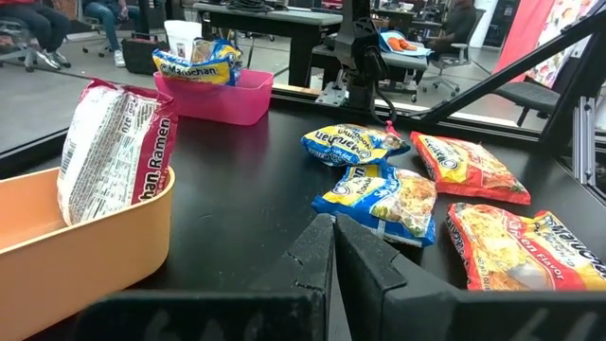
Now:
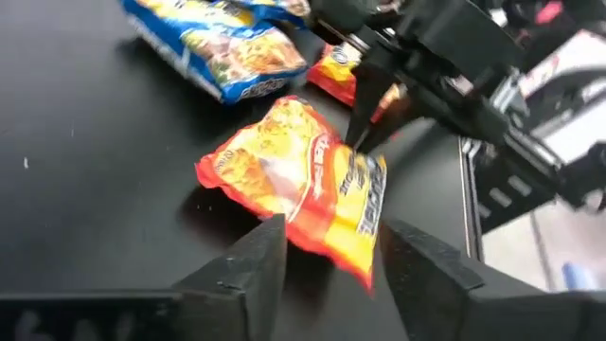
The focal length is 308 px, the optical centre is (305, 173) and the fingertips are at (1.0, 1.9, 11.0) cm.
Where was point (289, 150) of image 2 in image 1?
[510, 253]
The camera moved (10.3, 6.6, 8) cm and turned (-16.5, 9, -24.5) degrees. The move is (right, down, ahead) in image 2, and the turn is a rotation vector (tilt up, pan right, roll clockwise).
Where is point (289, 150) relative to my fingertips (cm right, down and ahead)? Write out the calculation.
Same point in image 1: (510, 253)
Lens distortion: small
Corrected for the turn = (510, 253) rotated by (16.5, -9, 24.5) degrees = (411, 220)
Shift in x = 411 - 289 = 122 px
Pixels from centre = 411 - 305 = 106 px
Depth = (focal length · move right - pixels from centre · move ahead) / shift = (308 · 10.3 - 106 · 8) / 122 = (3172.4 - 848) / 122 = 2324.4 / 122 = 19.1 cm
Right of the camera = (x - centre x) · depth / focal length = (289 - 305) · 19.1 / 308 = -1.0 cm
Down from the camera = (y - centre y) · depth / focal length = (150 - 173) · 19.1 / 308 = -1.4 cm
Offset = (right, down, depth) - fingertips = (-1.0, -1.4, 19.1) - (1.0, 1.9, 11.0) = (-2.0, -3.3, 8.1) cm
Is that point where the fingertips would close? no
